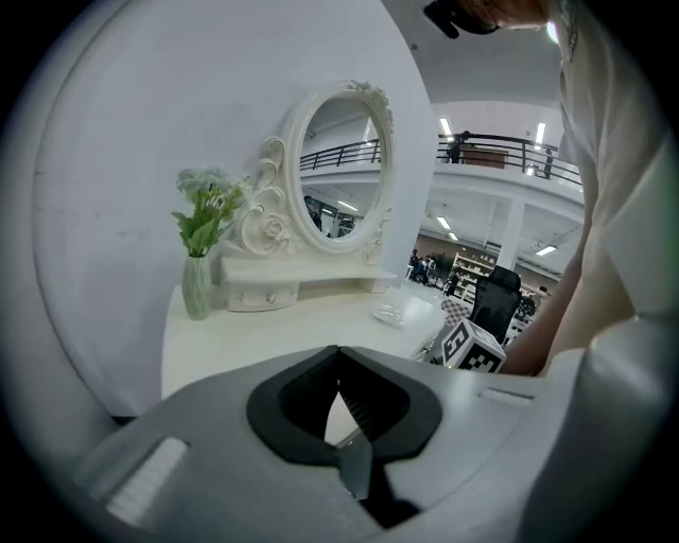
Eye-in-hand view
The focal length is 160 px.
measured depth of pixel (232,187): 0.233m
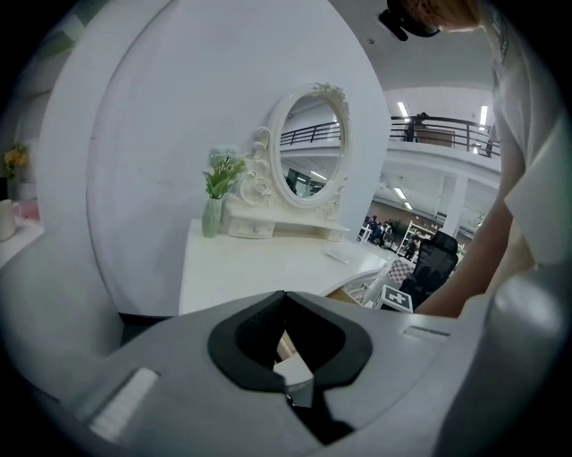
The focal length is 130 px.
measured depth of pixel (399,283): 2.459m
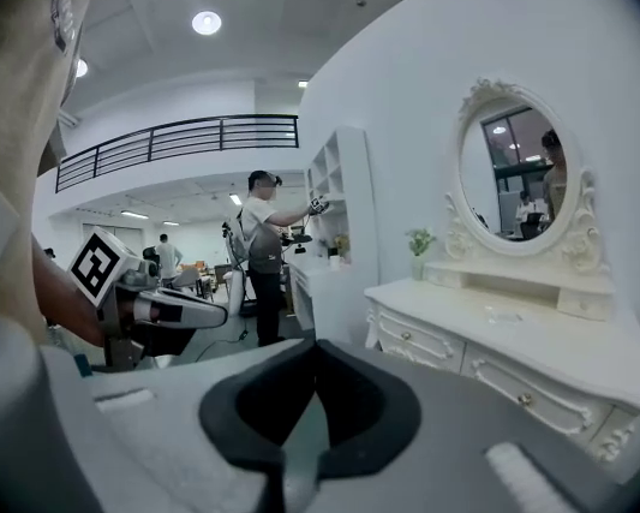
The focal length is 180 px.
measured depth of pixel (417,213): 1.055m
